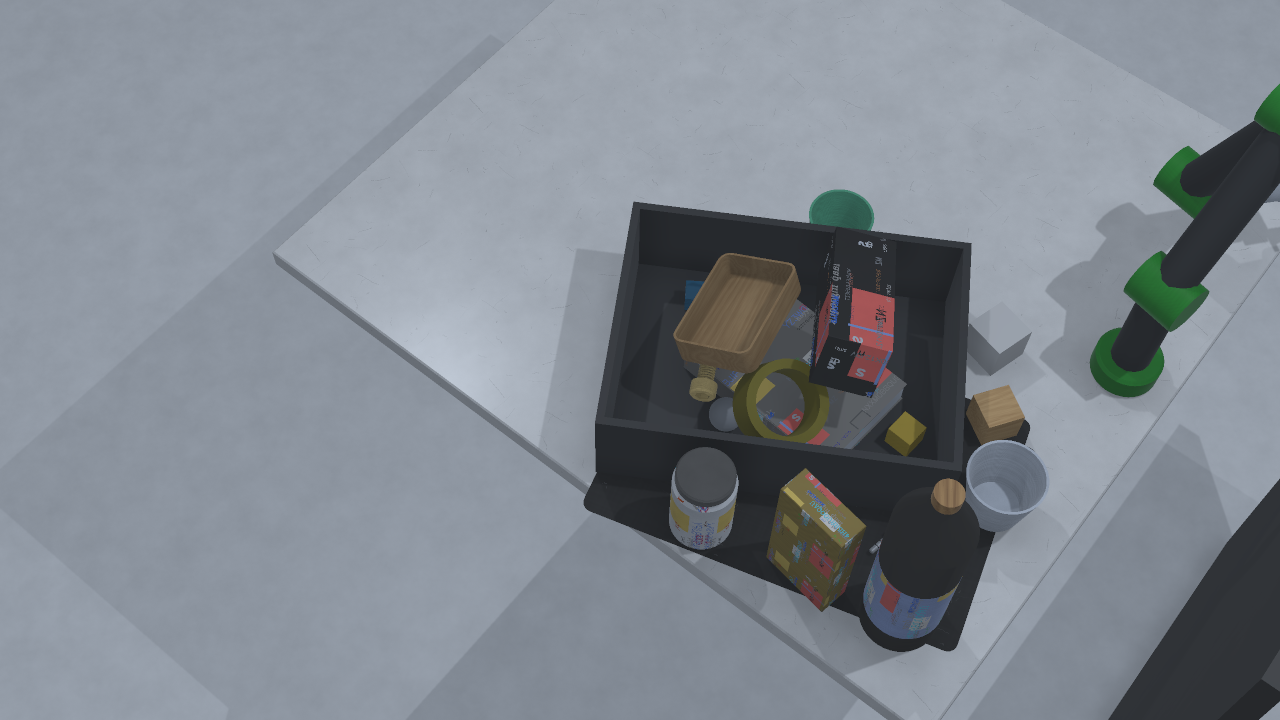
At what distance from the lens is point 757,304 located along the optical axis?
1855 millimetres

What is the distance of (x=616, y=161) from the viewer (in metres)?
2.074

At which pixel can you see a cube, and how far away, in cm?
(995, 414), 184.3 cm

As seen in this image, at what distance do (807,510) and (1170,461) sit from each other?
1.477m

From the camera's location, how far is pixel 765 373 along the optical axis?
1778mm

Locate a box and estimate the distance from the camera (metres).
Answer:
(854, 313), 1.761 metres

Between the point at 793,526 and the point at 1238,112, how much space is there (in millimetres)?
2050

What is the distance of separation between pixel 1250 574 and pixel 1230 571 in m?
0.375

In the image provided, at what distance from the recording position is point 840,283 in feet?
5.879

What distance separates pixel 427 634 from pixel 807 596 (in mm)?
1093

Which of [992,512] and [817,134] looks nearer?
[992,512]

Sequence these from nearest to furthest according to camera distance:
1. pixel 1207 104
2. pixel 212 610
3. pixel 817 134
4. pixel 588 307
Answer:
1. pixel 588 307
2. pixel 817 134
3. pixel 212 610
4. pixel 1207 104

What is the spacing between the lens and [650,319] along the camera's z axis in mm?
1950

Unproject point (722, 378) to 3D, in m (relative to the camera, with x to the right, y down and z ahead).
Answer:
(0.096, 0.022, 1.870)

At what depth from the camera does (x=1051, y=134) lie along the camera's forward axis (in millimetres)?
2107

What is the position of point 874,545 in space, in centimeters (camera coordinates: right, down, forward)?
(26.4, 20.9, 179.9)

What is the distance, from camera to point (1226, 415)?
293.2cm

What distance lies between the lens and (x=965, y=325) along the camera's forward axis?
5.956 feet

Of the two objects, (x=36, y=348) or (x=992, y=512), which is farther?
(x=36, y=348)
